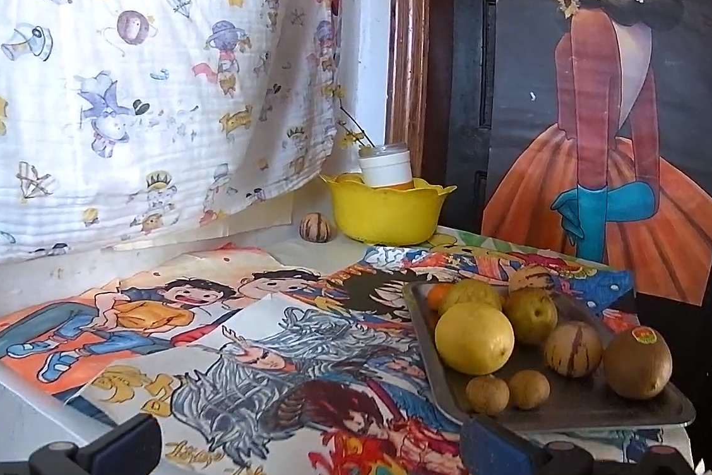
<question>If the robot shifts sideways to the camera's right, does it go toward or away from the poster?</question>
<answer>toward</answer>
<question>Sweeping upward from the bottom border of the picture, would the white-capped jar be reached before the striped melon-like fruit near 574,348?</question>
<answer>no</answer>
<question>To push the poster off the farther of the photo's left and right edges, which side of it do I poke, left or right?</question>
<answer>right</answer>
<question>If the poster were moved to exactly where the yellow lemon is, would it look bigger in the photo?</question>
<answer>yes</answer>
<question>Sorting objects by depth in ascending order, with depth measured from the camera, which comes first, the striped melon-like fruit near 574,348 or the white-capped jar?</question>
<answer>the striped melon-like fruit</answer>
